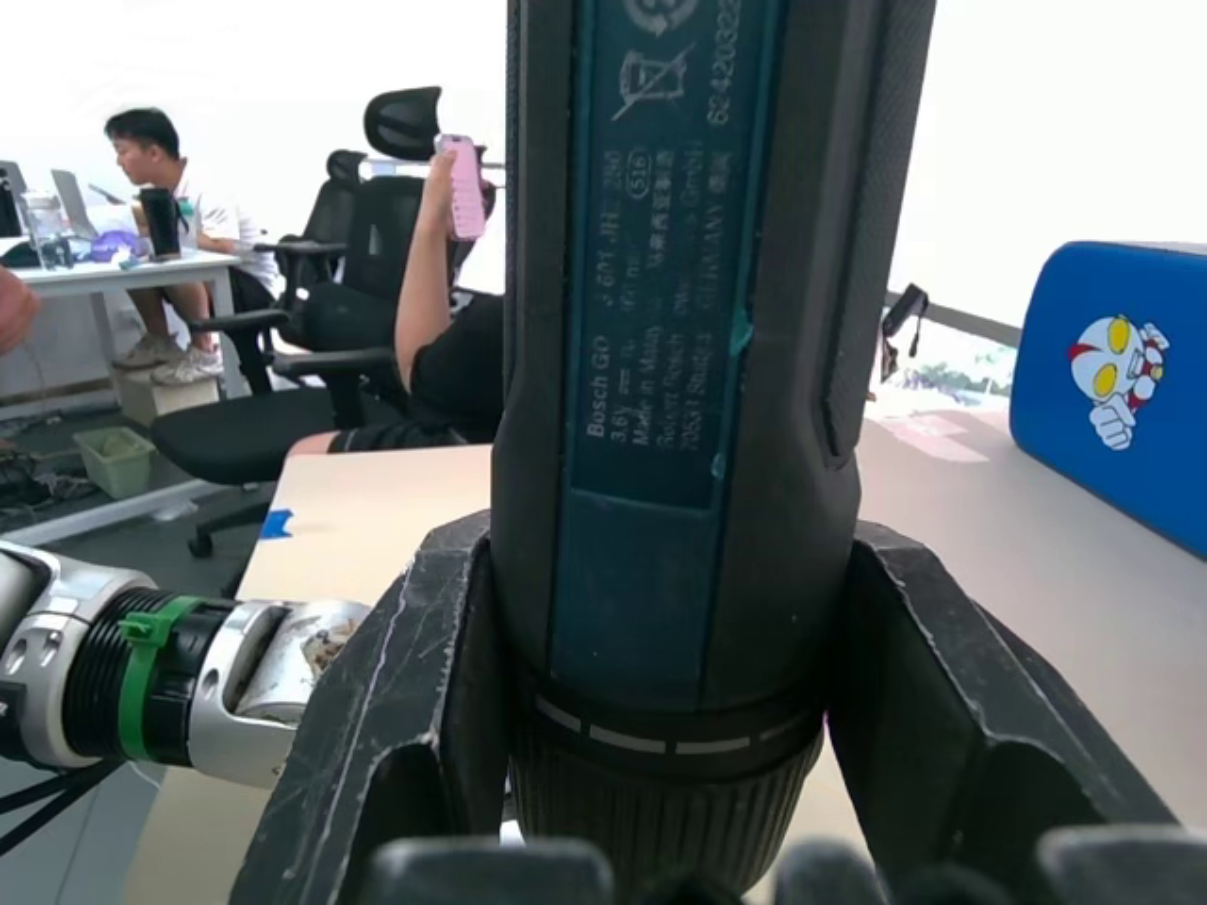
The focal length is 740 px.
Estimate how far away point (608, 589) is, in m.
0.07
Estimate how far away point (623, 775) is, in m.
0.07
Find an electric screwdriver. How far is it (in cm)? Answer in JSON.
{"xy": [706, 208], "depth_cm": 5.6}
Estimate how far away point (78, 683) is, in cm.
22.7
